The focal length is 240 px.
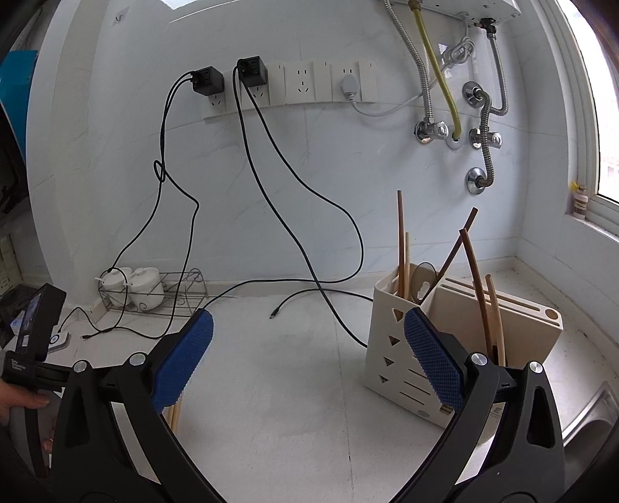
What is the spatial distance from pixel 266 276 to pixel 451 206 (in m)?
0.452

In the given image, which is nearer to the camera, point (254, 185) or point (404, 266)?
point (404, 266)

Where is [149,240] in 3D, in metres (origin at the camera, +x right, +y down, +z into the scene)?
(-0.398, -0.011, 0.504)

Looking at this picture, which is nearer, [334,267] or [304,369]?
[304,369]

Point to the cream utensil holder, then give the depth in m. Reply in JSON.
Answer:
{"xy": [390, 349], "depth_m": 0.234}

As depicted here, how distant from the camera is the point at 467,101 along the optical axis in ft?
1.205

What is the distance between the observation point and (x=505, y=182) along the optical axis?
433mm

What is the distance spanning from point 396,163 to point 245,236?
0.348m

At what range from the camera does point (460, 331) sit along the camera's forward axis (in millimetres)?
203

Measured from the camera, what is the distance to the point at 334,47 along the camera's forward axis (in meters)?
0.343

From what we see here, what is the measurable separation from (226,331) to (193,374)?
0.122 meters

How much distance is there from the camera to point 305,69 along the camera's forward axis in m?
0.361

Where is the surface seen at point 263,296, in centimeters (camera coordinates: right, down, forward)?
(-10.3, 12.0, 53.5)

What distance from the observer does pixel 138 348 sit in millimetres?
354

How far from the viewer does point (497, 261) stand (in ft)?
1.673

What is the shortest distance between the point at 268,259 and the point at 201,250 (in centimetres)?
16.0

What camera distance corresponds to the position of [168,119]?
39.8 cm

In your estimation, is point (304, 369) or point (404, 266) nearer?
point (404, 266)
